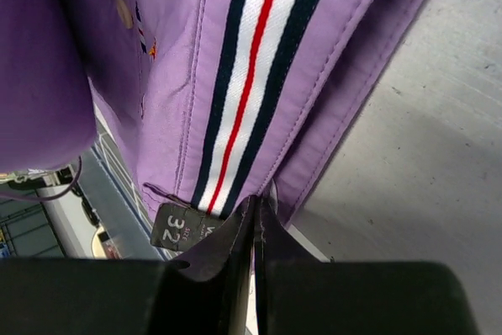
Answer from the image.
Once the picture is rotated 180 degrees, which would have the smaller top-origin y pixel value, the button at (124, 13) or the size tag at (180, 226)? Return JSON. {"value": "the size tag"}
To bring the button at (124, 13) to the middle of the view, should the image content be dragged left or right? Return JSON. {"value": "right"}
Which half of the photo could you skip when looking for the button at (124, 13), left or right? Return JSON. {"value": "right"}
